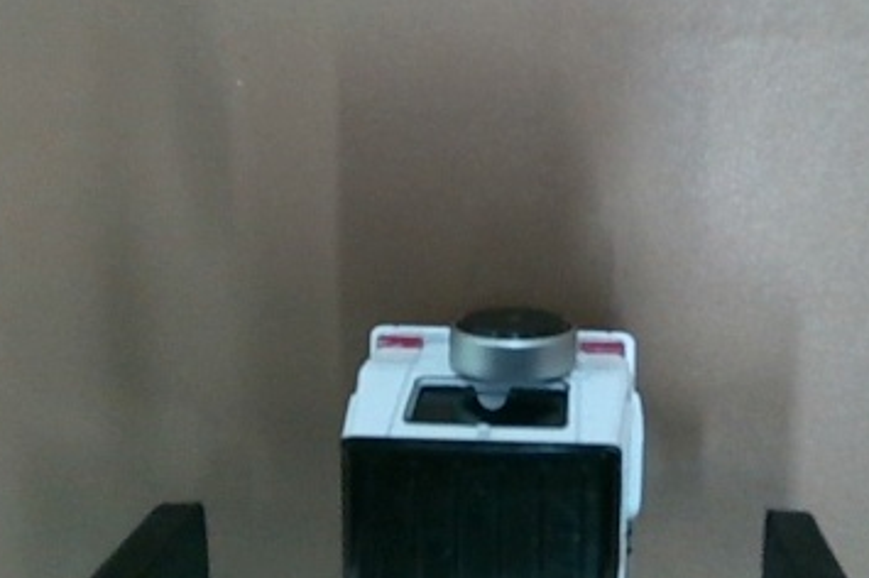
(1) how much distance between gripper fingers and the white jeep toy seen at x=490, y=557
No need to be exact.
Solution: Around 0.02 meters, I'd say.
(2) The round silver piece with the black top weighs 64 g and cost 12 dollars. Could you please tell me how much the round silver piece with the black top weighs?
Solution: It weighs 64 g.
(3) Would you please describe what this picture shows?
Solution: A white toy vehicle with a dark back section and a round silver-and-black piece on it sits between two dark gripper fingers, against a plain brown surface.
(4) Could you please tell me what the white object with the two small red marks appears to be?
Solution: It appears to be a toy vehicle.
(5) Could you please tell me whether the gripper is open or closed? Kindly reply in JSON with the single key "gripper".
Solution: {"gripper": "open"}
